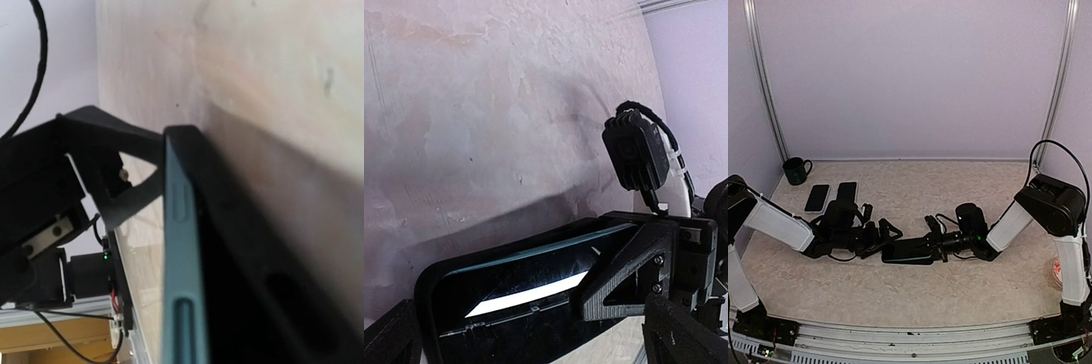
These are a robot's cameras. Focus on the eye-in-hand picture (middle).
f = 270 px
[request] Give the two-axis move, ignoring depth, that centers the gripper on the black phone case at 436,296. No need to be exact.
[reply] left: 37 millimetres, then up: 5 millimetres
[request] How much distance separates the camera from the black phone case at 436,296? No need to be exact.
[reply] 95 millimetres
